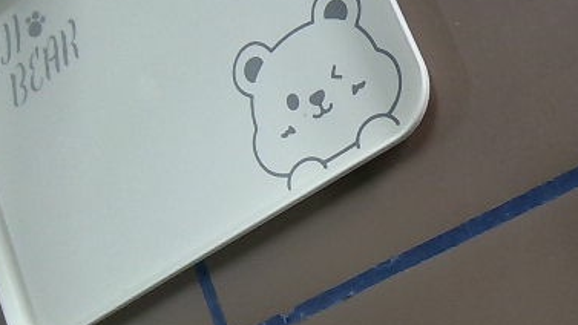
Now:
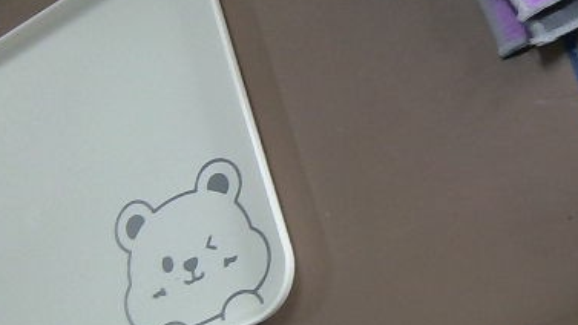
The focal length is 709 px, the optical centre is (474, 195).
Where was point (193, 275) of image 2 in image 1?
[321, 108]
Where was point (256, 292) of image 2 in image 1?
[391, 114]
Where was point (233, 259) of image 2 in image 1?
[362, 85]
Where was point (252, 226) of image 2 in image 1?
[377, 47]
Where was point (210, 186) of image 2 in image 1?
[327, 14]
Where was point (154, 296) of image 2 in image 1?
[282, 136]
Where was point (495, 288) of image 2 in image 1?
out of view
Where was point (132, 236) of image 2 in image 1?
[252, 80]
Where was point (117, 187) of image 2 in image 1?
[229, 33]
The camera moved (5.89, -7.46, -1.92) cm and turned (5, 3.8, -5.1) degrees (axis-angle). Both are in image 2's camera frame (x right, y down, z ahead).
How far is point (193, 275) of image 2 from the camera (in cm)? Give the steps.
Match in image 1: (321, 108)
Lens distortion: small
With the camera's turn undone = (321, 108) rotated by (-5, -3.8, 5.1) degrees = (278, 154)
Parallax in y = 154 − 275 = -121 px
Pixels from centre = 154 − 195 = -41 px
Depth = (focal length × move down − pixels from centre × move ahead) / parallax = (709 × (-7.46) − (-41) × (-1.92)) / (-121) = (-5289.14 − 78.72) / (-121) = -5367.86 / (-121) = 44.4 cm
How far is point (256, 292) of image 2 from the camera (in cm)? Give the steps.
Match in image 1: (391, 114)
Lens distortion: small
With the camera's turn undone = (391, 114) rotated by (-5, -3.8, 5.1) degrees = (348, 167)
Parallax in y = 167 − 292 = -125 px
Pixels from centre = 167 − 195 = -28 px
Depth = (focal length × move down − pixels from centre × move ahead) / parallax = (709 × (-7.46) − (-28) × (-1.92)) / (-125) = (-5289.14 − 53.76) / (-125) = -5342.9 / (-125) = 42.7 cm
